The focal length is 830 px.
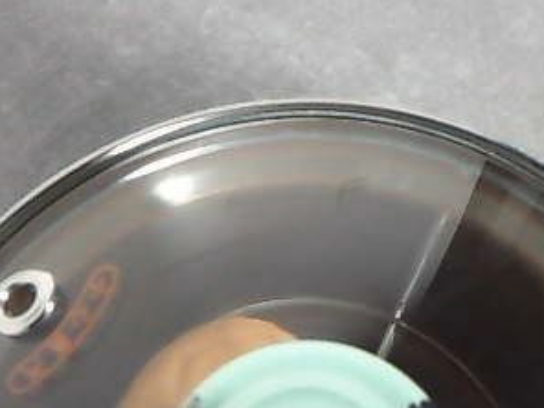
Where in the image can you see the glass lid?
[256, 271]

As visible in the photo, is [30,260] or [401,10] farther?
[401,10]

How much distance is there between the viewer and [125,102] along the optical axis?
344 mm

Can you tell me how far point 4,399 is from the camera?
153 millimetres

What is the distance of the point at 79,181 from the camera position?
16.3 cm

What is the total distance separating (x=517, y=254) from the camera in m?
0.158

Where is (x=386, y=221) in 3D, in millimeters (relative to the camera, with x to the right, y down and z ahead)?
(23, 3, 165)

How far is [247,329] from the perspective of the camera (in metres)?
0.164

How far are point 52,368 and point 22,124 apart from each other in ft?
0.673

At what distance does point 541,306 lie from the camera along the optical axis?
15.5 cm

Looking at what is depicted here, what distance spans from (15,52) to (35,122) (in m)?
0.035

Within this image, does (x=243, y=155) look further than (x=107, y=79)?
No

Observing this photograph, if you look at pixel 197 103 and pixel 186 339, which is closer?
pixel 186 339

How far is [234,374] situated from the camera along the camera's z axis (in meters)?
0.109

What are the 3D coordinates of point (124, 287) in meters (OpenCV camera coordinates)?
(-0.028, 0.016, 0.161)

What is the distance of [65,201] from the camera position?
162mm

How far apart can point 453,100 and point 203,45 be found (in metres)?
0.107
